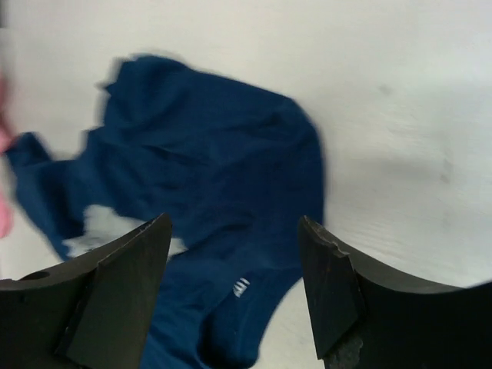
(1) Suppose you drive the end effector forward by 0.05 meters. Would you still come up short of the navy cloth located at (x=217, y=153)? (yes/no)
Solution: yes
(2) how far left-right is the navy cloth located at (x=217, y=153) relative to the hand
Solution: left 0.022 meters
